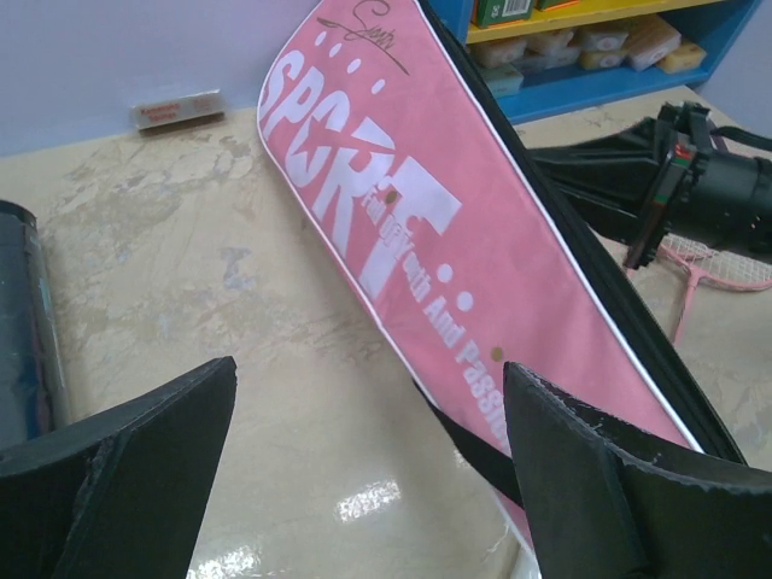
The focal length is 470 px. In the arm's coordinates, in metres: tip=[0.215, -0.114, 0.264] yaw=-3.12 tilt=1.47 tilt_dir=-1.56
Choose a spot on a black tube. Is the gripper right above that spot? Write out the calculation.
Black tube: pixel (33, 397)
Going straight down, the gripper lands at: (364, 525)
Gap right in the picture: about -0.246 m
Gap up in the picture: about 0.075 m
Picture right, in the arm's axes = (cos(yaw), sin(yaw)) = (cos(-3.12), sin(-3.12)) = (-1.000, -0.022)
Picture up, in the arm's axes = (-sin(yaw), cos(yaw)) = (0.022, -1.000)
Move = gap right * picture right + gap up * picture up = -0.246 * (-1.000, -0.022) + 0.075 * (0.022, -1.000) = (0.248, -0.070) m
New position = tip + move = (0.215, -0.114) + (0.248, -0.070) = (0.463, -0.184) m
Distance to move = sqrt(0.248^2 + (-0.070)^2) = 0.258 m
Lined up (within 0.02 m)? 0.258 >= 0.02, so no
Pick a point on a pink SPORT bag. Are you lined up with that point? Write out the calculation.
Pink SPORT bag: pixel (475, 268)
Going straight down, the gripper lands at: (364, 525)
Gap right in the picture: about 0.060 m
Gap up in the picture: about 0.104 m
Picture right, in the arm's axes = (cos(yaw), sin(yaw)) = (cos(-3.12), sin(-3.12)) = (-1.000, -0.022)
Picture up, in the arm's axes = (-sin(yaw), cos(yaw)) = (0.022, -1.000)
Move = gap right * picture right + gap up * picture up = 0.060 * (-1.000, -0.022) + 0.104 * (0.022, -1.000) = (-0.058, -0.105) m
New position = tip + move = (0.215, -0.114) + (-0.058, -0.105) = (0.157, -0.219) m
Distance to move = sqrt((-0.058)^2 + (-0.105)^2) = 0.120 m
Lined up (within 0.02 m)? 0.120 >= 0.02, so no
